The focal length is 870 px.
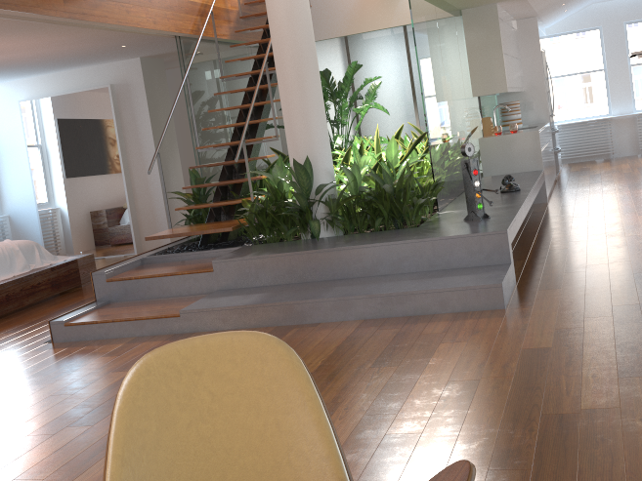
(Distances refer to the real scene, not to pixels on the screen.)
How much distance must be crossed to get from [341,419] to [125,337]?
8.67ft

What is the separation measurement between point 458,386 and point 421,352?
0.63 meters

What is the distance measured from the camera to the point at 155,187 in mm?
10557

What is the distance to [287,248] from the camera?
246 inches

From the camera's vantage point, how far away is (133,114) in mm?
10483

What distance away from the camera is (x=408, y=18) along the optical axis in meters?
10.3

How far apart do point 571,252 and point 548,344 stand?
2455 millimetres

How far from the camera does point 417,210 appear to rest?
6358mm

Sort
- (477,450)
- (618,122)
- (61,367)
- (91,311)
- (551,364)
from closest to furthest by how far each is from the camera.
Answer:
(477,450) → (551,364) → (61,367) → (91,311) → (618,122)

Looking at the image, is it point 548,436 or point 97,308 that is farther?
point 97,308

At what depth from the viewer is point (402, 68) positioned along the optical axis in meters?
10.6

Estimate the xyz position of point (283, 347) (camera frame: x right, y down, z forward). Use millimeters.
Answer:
(-88, 254, 2065)

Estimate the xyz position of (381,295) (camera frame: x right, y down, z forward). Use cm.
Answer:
(37, 33, 524)

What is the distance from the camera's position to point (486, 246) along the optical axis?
221 inches

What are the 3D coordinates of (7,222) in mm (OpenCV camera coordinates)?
(-4056, -230, 11241)

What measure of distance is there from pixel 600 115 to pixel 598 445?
1219cm

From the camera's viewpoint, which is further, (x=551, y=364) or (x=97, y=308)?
(x=97, y=308)

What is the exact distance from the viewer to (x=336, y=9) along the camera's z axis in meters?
10.6

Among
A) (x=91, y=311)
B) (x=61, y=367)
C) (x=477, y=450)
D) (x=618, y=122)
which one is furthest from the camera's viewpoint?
(x=618, y=122)

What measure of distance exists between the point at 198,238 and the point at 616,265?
3.83 m

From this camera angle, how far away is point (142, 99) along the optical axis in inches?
410

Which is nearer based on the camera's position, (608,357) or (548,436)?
(548,436)

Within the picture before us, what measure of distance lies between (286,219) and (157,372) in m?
4.50
